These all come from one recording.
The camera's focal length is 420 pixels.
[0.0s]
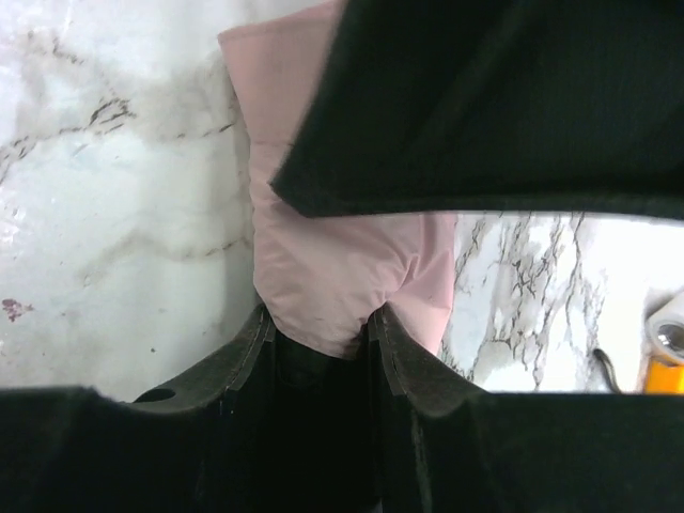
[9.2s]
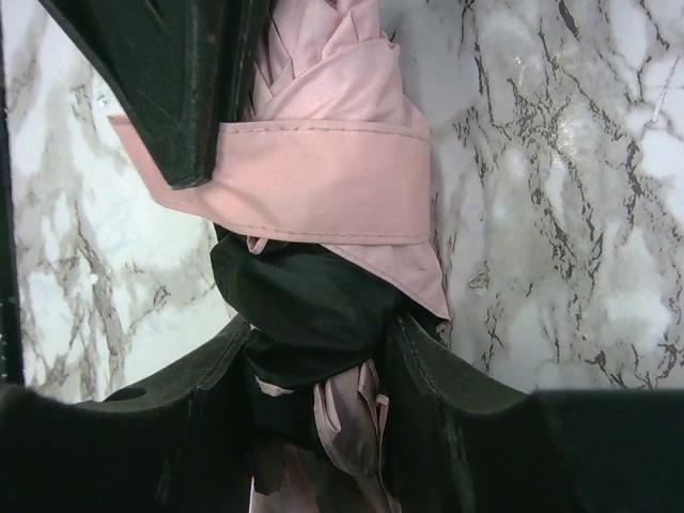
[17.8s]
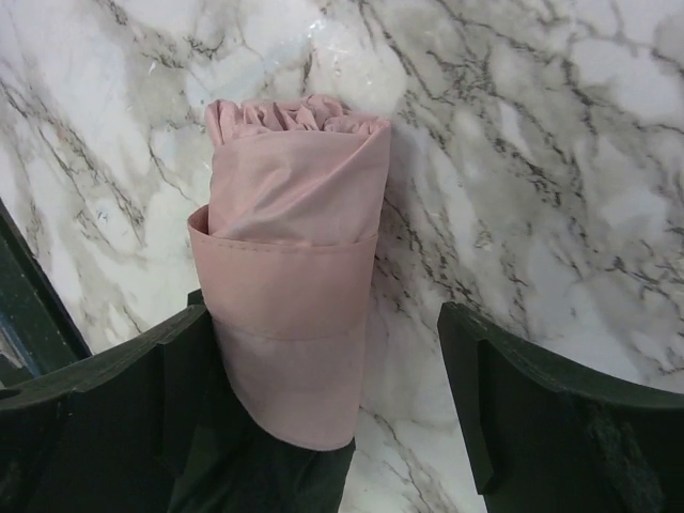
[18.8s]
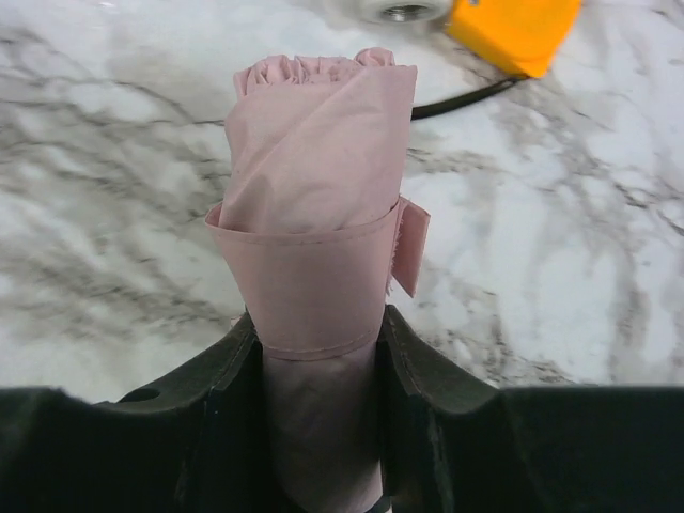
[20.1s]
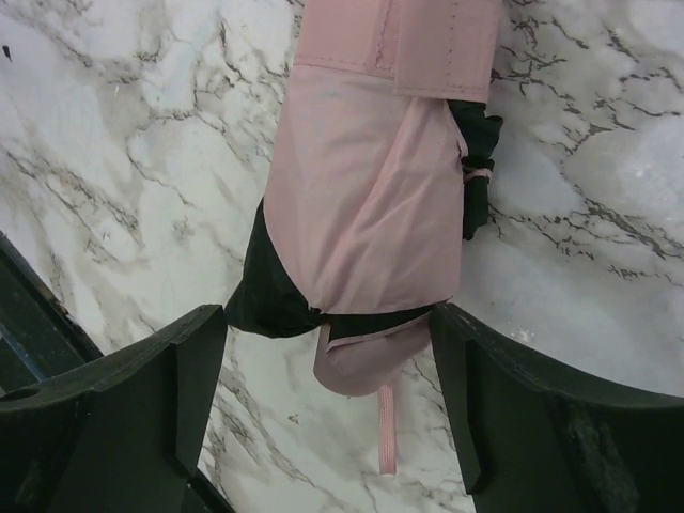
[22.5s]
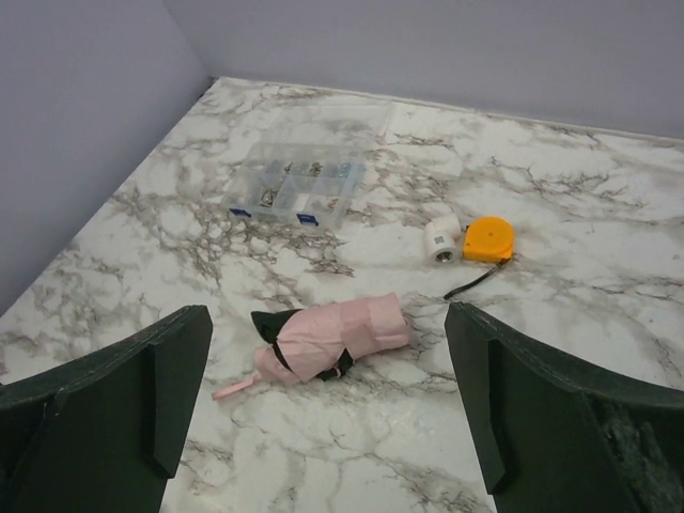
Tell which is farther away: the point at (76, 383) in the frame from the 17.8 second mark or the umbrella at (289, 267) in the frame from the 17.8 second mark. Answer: The umbrella at (289, 267) in the frame from the 17.8 second mark lies farther out.
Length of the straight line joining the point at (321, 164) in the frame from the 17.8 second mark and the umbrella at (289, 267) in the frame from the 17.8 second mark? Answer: Close to 0.031 m.
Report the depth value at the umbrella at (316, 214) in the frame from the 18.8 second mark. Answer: That's 0.089 m.
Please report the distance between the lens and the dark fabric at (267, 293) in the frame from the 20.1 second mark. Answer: 0.154 m.
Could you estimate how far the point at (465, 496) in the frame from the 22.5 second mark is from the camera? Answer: I'd say 0.395 m.
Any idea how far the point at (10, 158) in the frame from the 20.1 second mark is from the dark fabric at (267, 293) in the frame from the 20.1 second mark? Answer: About 0.266 m apart.
